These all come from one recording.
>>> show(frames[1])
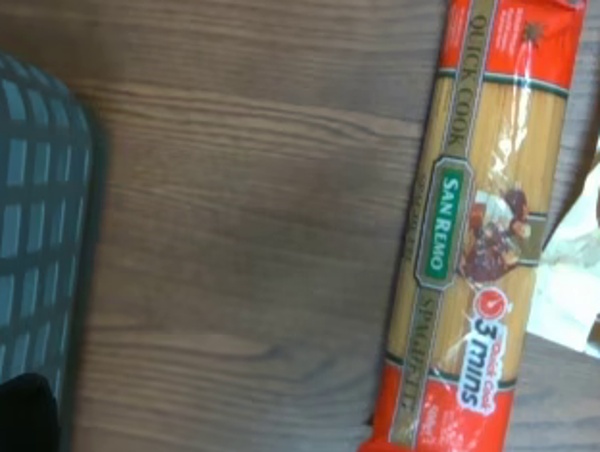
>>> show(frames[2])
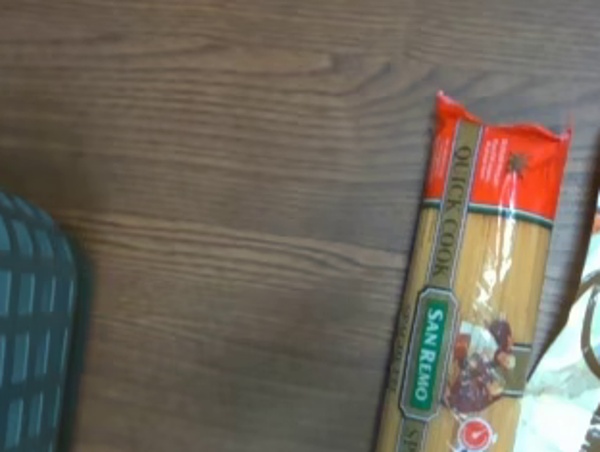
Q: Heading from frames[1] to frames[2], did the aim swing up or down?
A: up
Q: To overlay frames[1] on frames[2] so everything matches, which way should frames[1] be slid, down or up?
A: down
